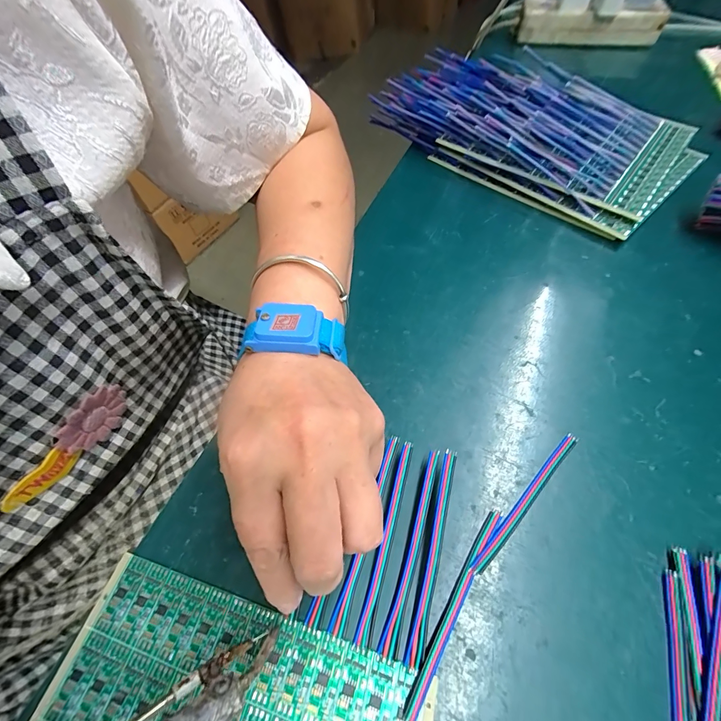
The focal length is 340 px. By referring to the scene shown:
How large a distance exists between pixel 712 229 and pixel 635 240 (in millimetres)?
66

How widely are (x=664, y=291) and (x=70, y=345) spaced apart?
389 millimetres

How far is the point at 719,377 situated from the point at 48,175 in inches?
14.53

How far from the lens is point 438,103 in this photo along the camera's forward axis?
1.177ft

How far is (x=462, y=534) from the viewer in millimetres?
179

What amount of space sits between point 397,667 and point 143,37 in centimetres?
29.4

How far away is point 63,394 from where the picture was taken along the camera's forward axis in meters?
0.161

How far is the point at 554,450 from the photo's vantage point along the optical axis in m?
0.200

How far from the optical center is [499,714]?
0.469 ft

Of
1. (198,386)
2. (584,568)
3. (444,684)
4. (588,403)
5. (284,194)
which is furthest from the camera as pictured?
(198,386)

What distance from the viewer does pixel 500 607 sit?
0.162 metres

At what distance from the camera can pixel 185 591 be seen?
0.551 ft

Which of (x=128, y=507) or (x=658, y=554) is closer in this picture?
(x=658, y=554)

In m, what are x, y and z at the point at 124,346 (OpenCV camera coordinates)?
(-0.128, -0.008, 0.181)

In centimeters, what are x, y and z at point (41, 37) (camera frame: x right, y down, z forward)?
(-11.9, -12.0, 12.4)

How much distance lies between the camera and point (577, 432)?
0.204 m

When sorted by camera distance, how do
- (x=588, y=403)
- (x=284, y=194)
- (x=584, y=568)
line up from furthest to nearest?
(x=284, y=194), (x=588, y=403), (x=584, y=568)

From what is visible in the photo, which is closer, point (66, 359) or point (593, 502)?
point (66, 359)

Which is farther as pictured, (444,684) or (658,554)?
(658,554)

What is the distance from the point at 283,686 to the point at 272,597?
0.039 metres

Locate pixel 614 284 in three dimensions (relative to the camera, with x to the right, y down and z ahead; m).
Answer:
(0.198, -0.060, 0.268)

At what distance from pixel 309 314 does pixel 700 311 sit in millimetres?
285

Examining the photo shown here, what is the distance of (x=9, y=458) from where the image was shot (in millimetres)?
154
